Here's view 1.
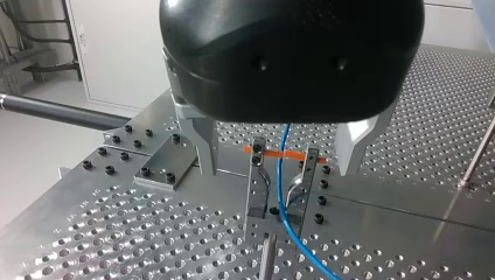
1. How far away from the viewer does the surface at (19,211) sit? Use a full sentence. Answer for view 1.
The surface at (19,211) sits 131 centimeters from the camera.
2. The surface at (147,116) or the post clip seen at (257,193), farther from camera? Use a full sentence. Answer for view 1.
Comparing the surface at (147,116) with the post clip seen at (257,193), the object at greater depth is the surface at (147,116).
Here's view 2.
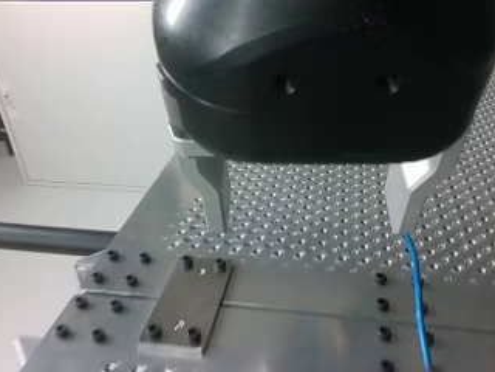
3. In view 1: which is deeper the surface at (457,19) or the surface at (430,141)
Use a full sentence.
As for the surface at (457,19) and the surface at (430,141), the farther away is the surface at (457,19).
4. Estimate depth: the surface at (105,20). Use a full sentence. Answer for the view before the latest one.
The camera is separated from the surface at (105,20) by 169 centimeters.
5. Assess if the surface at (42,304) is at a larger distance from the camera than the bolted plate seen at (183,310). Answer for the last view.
Yes.
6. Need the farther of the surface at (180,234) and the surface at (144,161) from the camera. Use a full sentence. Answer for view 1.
Of the surface at (180,234) and the surface at (144,161), the more distant from the viewpoint is the surface at (144,161).
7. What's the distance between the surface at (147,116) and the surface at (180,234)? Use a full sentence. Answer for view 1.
Measured point to point, the surface at (147,116) and the surface at (180,234) are 25 centimeters apart.
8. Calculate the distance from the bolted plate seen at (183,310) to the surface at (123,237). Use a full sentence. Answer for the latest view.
The distance separating the bolted plate seen at (183,310) and the surface at (123,237) is roughly 13 centimeters.
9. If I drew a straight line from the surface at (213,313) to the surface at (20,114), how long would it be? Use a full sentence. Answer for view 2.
The 3D distance between the surface at (213,313) and the surface at (20,114) comes to 167 centimeters.
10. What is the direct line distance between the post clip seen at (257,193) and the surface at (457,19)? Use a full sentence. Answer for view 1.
The post clip seen at (257,193) and the surface at (457,19) sit about 141 centimeters from each other.
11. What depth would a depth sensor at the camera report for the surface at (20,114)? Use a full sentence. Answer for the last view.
The camera sees the surface at (20,114) at a depth of 178 centimeters.
